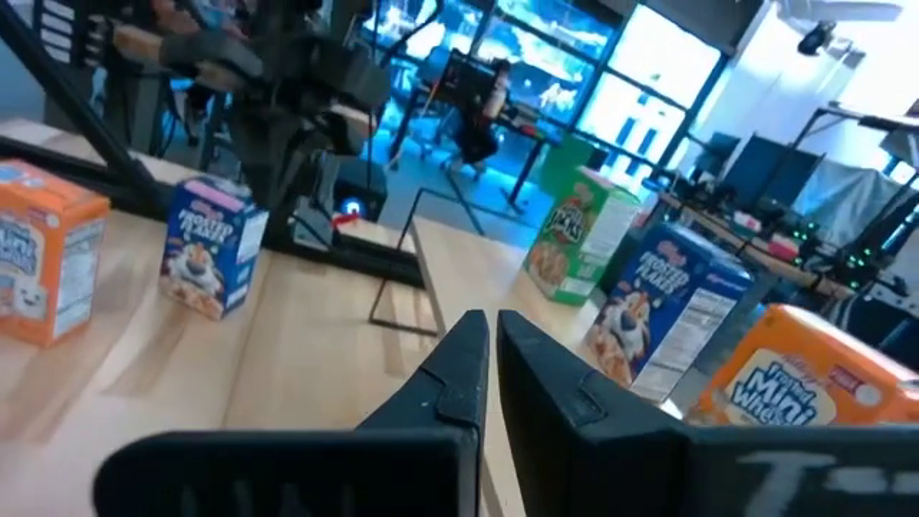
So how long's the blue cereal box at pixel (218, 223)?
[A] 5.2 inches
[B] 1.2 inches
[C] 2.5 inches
A

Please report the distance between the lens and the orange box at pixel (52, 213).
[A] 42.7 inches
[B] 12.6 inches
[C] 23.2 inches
B

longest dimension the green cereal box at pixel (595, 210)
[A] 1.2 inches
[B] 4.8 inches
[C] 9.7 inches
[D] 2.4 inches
B

